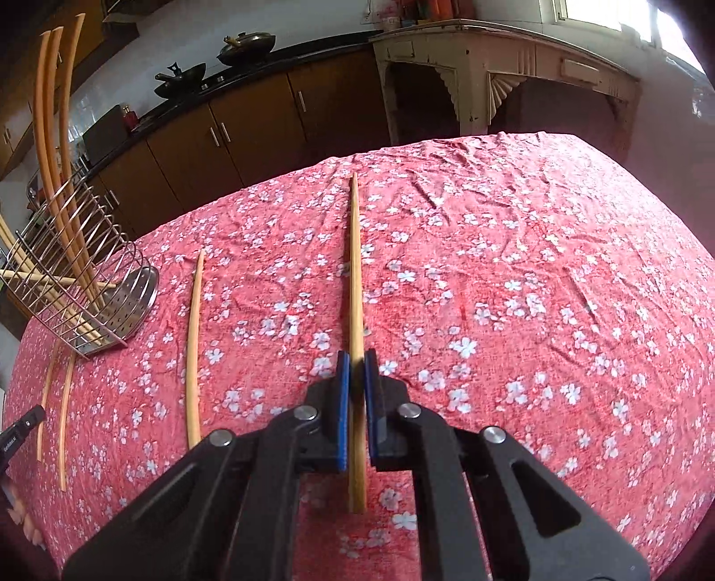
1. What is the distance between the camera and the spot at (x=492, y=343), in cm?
12.2
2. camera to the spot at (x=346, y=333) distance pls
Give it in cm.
14.2
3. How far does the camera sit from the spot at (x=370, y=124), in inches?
44.9
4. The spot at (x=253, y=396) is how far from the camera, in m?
0.126
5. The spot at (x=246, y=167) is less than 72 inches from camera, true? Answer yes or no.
Yes
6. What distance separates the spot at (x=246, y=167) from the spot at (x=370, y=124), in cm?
63.4
